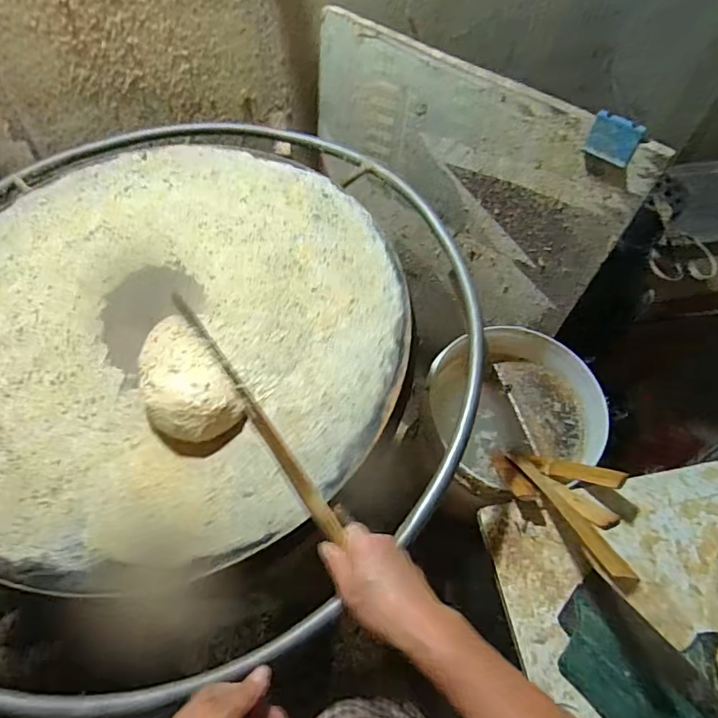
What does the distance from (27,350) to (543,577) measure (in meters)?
0.721

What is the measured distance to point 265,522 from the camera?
1.720ft

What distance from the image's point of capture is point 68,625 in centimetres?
125.4

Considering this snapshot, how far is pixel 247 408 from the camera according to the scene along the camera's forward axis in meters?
0.565

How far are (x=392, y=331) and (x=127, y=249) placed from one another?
383mm

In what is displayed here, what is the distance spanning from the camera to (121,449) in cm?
55.7

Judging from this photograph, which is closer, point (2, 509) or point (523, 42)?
point (2, 509)

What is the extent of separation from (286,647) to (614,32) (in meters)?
1.289

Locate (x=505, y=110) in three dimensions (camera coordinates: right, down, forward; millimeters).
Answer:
(226, -384, 781)

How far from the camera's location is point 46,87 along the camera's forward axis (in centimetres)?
86.3

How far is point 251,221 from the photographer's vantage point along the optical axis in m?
0.723

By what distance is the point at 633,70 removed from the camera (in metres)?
1.166

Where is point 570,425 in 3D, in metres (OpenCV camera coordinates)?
(0.356, 0.112, 0.852)

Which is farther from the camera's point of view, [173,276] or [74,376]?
[173,276]

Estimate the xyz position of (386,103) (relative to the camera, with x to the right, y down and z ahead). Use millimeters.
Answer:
(48, -451, 893)

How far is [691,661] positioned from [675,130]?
1.209 metres

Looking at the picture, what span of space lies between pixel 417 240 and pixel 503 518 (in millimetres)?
598

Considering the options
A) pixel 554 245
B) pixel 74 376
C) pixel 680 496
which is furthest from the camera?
pixel 554 245

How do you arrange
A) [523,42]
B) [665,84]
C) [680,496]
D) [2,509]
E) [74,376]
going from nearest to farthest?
[2,509] < [74,376] < [680,496] < [523,42] < [665,84]

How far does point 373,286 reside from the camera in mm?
669

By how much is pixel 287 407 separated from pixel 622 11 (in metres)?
1.089

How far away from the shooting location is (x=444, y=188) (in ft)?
3.078

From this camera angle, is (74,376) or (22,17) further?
(22,17)
